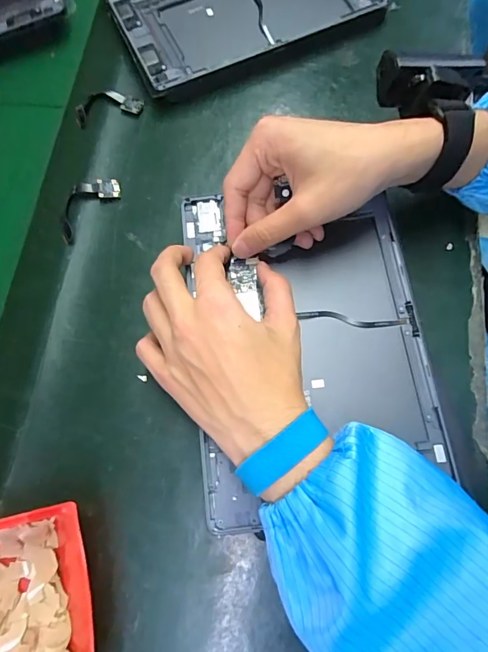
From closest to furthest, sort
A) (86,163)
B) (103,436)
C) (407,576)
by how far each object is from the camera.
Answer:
1. (407,576)
2. (103,436)
3. (86,163)

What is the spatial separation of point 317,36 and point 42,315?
373 mm

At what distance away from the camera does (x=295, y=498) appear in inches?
8.57

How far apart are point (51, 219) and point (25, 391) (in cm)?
15.7

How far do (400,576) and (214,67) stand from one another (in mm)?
434

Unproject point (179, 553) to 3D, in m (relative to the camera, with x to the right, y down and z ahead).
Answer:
(-0.045, 0.159, 0.281)

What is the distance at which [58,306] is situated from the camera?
1.121ft

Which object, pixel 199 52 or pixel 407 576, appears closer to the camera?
pixel 407 576

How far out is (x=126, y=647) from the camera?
0.867ft

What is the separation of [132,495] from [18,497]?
0.08 m

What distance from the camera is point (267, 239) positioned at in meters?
0.30

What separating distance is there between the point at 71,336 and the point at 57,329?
0.045 feet

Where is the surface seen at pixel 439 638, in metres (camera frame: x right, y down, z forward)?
(0.096, 0.153, 0.198)

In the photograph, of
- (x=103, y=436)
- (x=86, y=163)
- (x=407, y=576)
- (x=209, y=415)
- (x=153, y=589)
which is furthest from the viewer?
(x=86, y=163)

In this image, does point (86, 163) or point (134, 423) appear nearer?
point (134, 423)

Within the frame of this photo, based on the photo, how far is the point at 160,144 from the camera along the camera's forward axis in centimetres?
40.3

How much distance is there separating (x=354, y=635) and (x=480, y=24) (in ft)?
3.16

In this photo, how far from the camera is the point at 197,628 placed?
26.8 cm

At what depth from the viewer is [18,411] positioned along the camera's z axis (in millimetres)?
318

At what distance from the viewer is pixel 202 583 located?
27.5 centimetres

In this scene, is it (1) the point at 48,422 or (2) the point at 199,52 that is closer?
(1) the point at 48,422

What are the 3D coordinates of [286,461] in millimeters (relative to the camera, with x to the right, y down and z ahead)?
(23, 76, 227)

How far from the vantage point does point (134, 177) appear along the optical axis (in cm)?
38.7
